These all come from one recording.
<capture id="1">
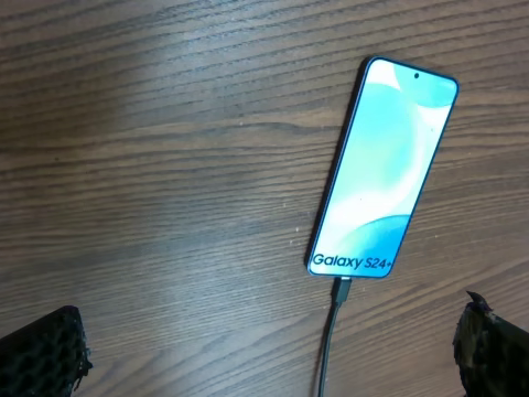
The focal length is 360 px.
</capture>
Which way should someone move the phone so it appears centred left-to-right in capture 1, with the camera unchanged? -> Left
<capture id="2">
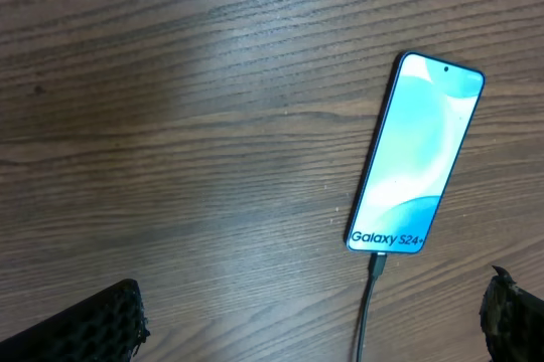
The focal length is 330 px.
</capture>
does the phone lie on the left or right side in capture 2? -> Right
